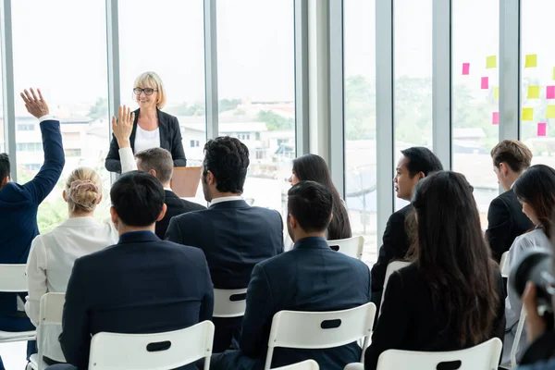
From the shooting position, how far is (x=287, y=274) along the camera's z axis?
2477mm

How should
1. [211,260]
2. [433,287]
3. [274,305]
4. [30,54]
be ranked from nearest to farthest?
[433,287]
[274,305]
[211,260]
[30,54]

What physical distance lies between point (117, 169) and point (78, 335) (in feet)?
9.65

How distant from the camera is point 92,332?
237cm

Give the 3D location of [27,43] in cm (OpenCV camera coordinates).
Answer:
(-201, -114, 573)

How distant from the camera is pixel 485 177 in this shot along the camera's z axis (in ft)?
17.4

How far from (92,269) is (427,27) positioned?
13.4ft

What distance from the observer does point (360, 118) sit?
6.56m

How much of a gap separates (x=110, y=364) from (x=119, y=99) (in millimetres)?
4104

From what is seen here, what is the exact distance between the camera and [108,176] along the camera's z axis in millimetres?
6184

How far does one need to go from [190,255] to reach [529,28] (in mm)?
3390

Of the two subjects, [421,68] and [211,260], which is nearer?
[211,260]

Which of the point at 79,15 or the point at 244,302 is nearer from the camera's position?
the point at 244,302

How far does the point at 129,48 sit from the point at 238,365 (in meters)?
4.07

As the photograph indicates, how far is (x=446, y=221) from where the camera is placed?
217cm

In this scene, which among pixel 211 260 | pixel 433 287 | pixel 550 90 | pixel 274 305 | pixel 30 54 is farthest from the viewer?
pixel 30 54

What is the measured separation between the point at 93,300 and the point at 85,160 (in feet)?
12.9

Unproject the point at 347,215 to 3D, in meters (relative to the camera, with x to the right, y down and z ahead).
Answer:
(0.39, 0.17, 3.96)

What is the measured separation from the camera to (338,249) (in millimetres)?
3789

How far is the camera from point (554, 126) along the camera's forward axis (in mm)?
4738

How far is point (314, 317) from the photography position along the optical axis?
2436 mm

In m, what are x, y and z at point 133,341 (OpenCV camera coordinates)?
(-0.45, 0.49, 2.25)

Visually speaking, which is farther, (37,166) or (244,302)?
(37,166)
